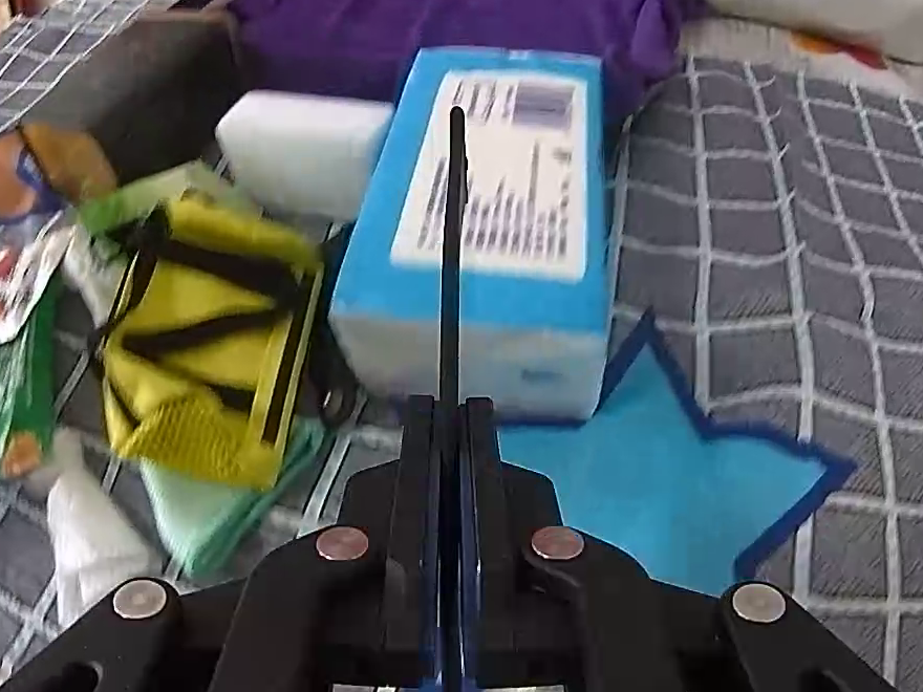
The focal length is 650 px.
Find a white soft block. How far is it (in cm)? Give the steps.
Pixel: (304, 154)
Endpoints: (291, 212), (308, 95)
Span in the image = √((308 − 291)² + (212 − 95)²) = 118 px
True span ≈ 5.4 cm
Distance = focal length × true span ÷ span in the image = 650 × 5.4 ÷ 118 = 29.7 cm
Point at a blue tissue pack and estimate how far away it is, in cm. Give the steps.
Pixel: (537, 243)
Endpoints: (357, 223), (608, 240)
Span in the image = √((608 − 357)² + (240 − 223)²) = 252 px
True span ≈ 8.6 cm
Distance = focal length × true span ÷ span in the image = 650 × 8.6 ÷ 252 = 22.2 cm
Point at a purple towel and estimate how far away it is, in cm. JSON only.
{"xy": [339, 12], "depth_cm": 44.0}
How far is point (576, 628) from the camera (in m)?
0.064
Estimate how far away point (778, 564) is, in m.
0.177
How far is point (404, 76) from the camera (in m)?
0.335
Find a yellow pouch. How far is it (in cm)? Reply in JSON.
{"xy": [211, 329], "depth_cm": 21.9}
